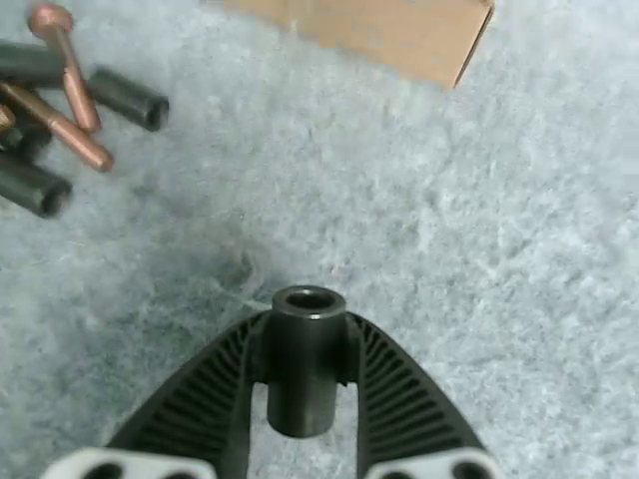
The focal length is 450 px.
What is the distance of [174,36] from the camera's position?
0.778 ft

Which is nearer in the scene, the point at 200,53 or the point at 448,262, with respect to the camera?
the point at 448,262

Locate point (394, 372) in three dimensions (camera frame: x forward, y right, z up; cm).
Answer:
(9.9, 1.4, -2.9)

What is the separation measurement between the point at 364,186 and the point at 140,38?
141 mm

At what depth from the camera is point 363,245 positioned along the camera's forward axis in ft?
0.652

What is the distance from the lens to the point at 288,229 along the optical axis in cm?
19.9

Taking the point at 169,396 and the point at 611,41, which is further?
the point at 611,41

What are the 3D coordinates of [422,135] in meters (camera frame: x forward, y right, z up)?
(0.227, 0.046, 0.053)

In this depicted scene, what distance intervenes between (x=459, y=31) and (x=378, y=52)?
44 millimetres

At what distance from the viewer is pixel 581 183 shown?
0.737 feet

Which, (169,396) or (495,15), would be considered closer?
(169,396)

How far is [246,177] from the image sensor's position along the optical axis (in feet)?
0.681

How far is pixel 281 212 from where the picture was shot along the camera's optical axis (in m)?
0.202

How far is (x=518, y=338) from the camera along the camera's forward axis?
188 mm

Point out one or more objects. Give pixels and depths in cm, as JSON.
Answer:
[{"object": "black sleeve", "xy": [303, 384], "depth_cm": 10.9}]

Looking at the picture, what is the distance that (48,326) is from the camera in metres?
0.172

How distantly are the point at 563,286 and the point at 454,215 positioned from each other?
57 millimetres

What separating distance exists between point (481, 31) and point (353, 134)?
0.073 m
